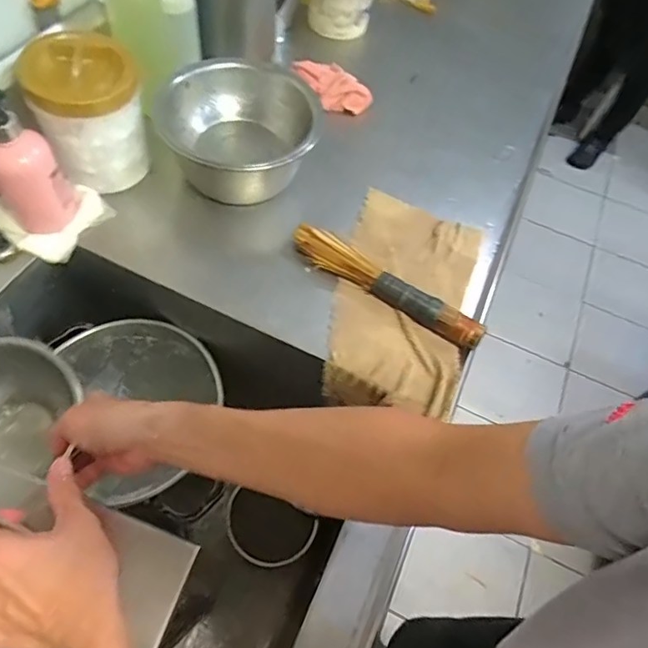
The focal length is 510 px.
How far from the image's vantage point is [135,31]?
724mm

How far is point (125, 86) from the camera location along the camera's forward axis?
0.655 metres

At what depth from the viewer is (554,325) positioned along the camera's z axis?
71.08 inches

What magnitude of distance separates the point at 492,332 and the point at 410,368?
1.200m

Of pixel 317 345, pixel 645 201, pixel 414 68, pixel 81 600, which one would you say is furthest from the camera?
pixel 645 201

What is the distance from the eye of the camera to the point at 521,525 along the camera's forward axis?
34.4 cm

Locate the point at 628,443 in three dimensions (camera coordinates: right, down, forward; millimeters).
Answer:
(166, 65, 287)

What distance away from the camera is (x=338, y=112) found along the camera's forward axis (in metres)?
0.912

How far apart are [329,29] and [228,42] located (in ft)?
0.817

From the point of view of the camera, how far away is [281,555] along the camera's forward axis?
29.42 inches

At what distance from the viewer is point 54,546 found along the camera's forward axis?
369mm

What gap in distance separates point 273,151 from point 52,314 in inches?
17.17

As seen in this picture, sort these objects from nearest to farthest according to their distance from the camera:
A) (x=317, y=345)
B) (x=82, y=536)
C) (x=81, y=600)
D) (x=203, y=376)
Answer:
1. (x=81, y=600)
2. (x=82, y=536)
3. (x=317, y=345)
4. (x=203, y=376)

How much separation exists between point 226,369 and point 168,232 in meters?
0.231

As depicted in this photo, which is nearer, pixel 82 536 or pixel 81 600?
pixel 81 600

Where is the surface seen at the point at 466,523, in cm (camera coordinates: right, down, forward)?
(10.5, 14.6, 38.6)

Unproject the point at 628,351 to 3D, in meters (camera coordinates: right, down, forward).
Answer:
(1.050, 0.094, 1.803)

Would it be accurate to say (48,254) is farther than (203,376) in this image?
No

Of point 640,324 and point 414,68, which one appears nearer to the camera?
point 414,68

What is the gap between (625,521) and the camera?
11.17 inches

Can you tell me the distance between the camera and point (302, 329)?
2.207 ft

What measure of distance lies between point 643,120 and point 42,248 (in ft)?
8.672

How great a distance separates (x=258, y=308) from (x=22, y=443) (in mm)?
308
